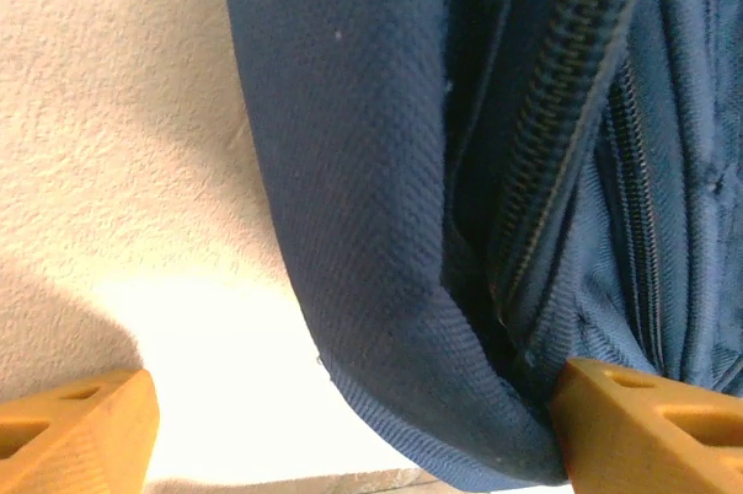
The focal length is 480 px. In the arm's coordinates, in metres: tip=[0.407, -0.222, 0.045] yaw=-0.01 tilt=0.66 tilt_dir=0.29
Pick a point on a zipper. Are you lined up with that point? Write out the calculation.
Zipper: pixel (559, 125)
Going straight down, the gripper lands at: (348, 384)
Offset right in the picture ~ 0.018 m
Offset up in the picture ~ 0.051 m
Picture right, in the arm's axes = (cos(yaw), sin(yaw)) = (cos(-0.01), sin(-0.01)) = (1.000, -0.010)
Picture up, in the arm's axes = (-sin(yaw), cos(yaw)) = (0.010, 1.000)
Move = offset right * picture right + offset up * picture up = 0.018 * (1.000, -0.010) + 0.051 * (0.010, 1.000) = (0.019, 0.051) m
Goal = tip + move = (0.407, -0.222) + (0.019, 0.051) = (0.426, -0.171) m
Length of the move = sqrt(0.019**2 + 0.051**2) = 0.054 m
Lined up (within 0.02 m)? 0.054 >= 0.02, so no
